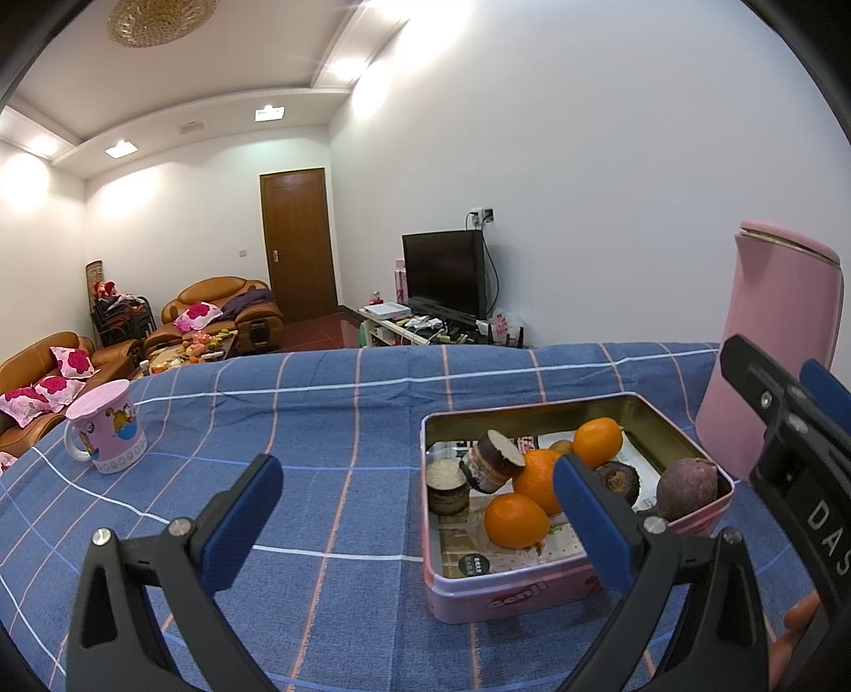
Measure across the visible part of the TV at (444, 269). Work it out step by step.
True span ≈ 49.1 cm
Edge pixels: (442, 231), (447, 320)
Span in pixels = sqrt((447 - 442)^2 + (320 - 231)^2) = 89 px
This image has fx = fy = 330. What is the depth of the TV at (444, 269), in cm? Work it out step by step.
Distance = focal length * true span / span in pixels = 330 * 49.1 / 89 = 182.1 cm
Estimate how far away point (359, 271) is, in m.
3.530
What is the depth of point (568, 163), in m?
1.010
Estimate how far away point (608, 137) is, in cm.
80.7
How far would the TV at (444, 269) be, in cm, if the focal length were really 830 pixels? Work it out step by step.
Distance = focal length * true span / span in pixels = 830 * 49.1 / 89 = 457.9 cm
